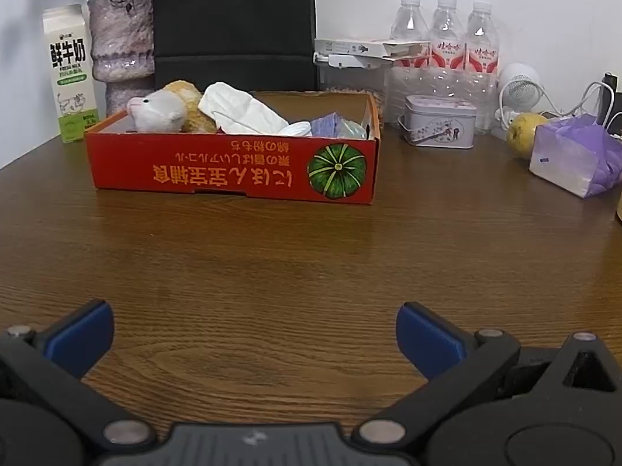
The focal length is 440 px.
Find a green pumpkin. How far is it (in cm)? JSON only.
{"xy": [338, 169], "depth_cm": 42.7}
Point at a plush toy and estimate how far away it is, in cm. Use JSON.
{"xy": [159, 111], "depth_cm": 45.1}
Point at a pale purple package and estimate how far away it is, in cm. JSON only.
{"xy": [575, 153], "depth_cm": 43.0}
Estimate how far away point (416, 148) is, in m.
0.594
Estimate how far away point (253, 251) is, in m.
0.370
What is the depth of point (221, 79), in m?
0.652
